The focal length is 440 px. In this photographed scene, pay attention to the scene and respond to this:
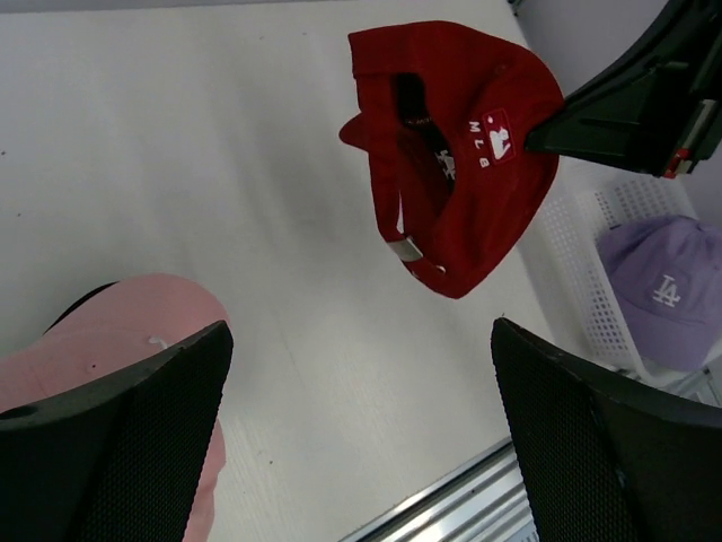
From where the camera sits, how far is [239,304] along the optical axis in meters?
0.516

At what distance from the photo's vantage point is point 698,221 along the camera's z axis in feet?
2.171

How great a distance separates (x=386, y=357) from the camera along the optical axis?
1.854 feet

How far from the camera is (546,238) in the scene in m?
0.705

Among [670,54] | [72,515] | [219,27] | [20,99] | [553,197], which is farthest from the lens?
[553,197]

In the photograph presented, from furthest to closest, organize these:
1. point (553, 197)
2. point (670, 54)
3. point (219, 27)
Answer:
point (553, 197)
point (219, 27)
point (670, 54)

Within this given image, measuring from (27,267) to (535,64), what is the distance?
50.0 cm

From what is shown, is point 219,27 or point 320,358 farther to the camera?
point 219,27

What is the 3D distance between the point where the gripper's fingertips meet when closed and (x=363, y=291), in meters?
0.427

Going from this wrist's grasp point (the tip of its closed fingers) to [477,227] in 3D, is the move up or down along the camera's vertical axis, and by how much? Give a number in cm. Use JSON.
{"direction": "up", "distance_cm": 4.4}

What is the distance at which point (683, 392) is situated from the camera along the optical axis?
736 millimetres

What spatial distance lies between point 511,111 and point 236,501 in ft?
1.495

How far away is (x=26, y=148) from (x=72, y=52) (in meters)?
0.134

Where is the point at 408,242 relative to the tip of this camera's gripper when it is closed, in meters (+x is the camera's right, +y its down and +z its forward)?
(0.033, -0.036, 0.143)

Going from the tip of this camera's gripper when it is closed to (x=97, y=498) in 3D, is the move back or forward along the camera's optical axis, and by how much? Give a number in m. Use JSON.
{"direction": "back", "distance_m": 0.073}

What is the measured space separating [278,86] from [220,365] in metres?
0.550

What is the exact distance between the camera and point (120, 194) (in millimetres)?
500

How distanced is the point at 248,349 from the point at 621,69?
1.416 ft

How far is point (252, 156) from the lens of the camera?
0.568 metres

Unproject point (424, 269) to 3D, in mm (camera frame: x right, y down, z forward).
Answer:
(43, 0, 305)

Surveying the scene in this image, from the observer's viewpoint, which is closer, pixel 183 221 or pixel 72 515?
pixel 72 515

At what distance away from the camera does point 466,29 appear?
252 millimetres

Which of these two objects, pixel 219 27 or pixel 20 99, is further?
pixel 219 27

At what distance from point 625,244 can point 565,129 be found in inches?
20.87

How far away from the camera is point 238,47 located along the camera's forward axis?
1.972 feet

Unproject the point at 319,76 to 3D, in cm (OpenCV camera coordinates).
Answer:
(-6.1, -27.7, 63.5)

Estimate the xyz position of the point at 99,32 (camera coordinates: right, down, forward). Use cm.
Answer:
(-32.0, -28.9, 53.9)
